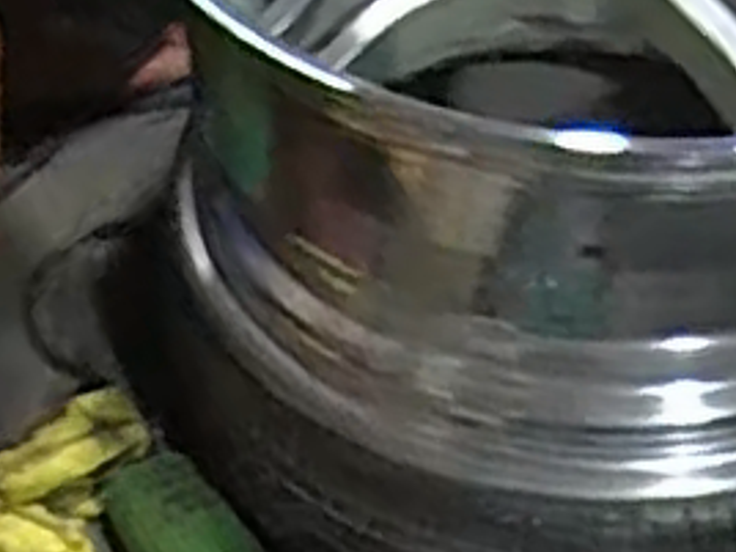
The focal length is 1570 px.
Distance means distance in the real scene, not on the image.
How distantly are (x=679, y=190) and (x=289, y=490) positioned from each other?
302mm

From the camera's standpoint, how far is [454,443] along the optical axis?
2.808ft

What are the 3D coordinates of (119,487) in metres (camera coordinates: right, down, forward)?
(-0.142, 0.120, 0.911)

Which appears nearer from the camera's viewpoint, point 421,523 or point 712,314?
point 712,314

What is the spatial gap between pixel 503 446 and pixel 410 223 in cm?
12.9

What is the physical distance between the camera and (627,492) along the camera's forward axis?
0.79 m

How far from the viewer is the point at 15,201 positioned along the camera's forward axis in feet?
4.27

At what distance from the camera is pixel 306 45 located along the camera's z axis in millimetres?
755

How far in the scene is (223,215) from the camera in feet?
2.98

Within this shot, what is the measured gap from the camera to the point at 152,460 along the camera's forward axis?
0.92 meters

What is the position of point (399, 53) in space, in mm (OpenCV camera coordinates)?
(15, -108, 758)

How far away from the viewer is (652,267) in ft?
2.35

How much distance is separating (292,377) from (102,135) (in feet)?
1.51

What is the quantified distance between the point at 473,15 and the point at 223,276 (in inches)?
9.52

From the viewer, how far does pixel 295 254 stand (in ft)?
2.85

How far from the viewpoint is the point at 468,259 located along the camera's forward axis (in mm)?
804

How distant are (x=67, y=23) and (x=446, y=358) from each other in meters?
0.49

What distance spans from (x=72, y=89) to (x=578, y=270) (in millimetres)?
646

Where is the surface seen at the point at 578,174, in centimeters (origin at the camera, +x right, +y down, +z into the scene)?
(9.3, -4.5, 69.6)
